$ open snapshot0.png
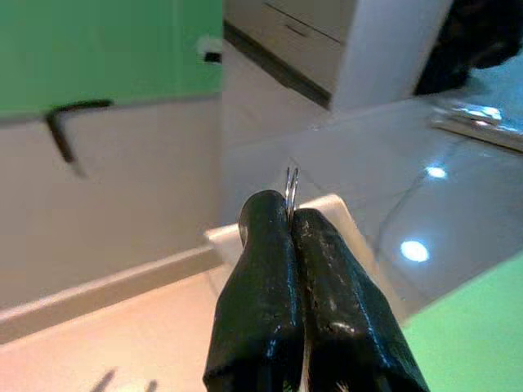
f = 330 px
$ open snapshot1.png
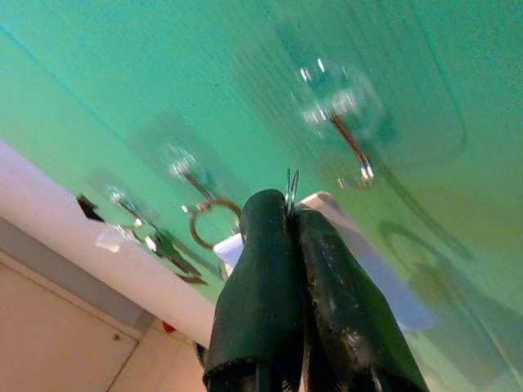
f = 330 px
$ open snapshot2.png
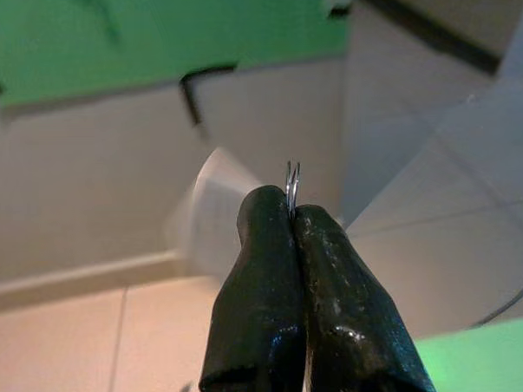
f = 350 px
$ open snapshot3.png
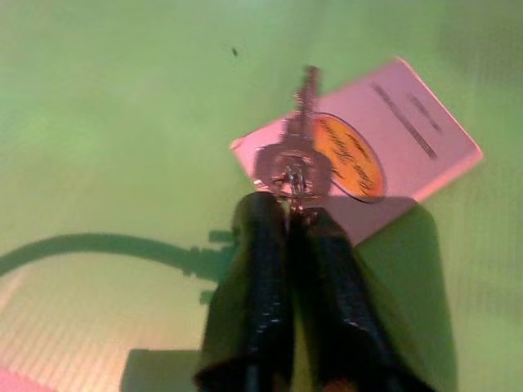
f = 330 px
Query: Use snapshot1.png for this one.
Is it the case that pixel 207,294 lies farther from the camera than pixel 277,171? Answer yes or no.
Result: Yes.
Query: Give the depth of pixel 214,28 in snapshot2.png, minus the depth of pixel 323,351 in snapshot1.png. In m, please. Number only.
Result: 0.467
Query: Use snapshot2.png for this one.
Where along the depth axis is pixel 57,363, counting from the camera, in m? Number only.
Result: 0.811
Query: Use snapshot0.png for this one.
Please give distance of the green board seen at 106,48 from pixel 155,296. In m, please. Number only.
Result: 0.622
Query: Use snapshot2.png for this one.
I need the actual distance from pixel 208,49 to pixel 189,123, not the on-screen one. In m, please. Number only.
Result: 0.143
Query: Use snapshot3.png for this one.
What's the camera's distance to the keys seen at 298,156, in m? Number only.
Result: 0.119
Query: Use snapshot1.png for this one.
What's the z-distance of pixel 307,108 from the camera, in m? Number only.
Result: 0.102
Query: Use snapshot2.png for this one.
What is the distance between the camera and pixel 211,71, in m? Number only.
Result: 0.576
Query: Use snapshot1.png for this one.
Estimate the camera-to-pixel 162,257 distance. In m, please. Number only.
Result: 0.253
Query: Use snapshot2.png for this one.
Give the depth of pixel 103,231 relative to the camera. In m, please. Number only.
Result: 0.832
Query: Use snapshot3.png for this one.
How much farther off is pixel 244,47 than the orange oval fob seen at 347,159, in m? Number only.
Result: 0.029
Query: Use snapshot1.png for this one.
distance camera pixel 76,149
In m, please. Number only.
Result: 0.213
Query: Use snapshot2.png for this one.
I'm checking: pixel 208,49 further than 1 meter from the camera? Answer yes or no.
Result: No.
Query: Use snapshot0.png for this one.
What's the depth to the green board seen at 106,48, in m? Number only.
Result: 0.470
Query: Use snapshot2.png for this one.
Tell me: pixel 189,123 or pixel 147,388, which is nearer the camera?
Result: pixel 189,123
